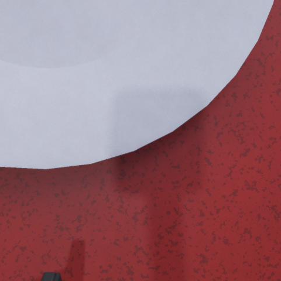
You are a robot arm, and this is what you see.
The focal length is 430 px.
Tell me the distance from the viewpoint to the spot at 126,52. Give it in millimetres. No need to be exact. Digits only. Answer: 192
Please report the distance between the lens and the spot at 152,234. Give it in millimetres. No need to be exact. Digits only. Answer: 193
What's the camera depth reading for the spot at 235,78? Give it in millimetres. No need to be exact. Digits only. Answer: 200
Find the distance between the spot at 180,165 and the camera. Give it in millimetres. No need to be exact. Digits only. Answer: 196
